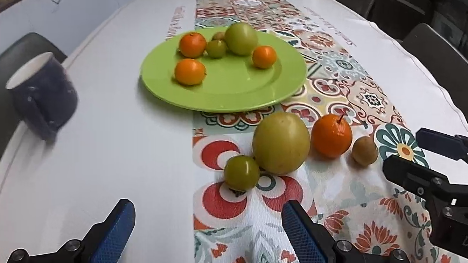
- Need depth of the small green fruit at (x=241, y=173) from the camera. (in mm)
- 157 millimeters.
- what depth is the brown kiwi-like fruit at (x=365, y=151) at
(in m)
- 0.161 meters.
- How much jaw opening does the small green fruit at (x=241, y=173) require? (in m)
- 0.028 meters.
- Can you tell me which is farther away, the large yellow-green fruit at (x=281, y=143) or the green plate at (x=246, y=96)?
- The green plate.
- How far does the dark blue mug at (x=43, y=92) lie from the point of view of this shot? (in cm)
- 19.4 centimeters.
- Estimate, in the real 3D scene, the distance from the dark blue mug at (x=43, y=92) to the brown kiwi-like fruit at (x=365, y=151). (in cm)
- 34.9 centimeters.
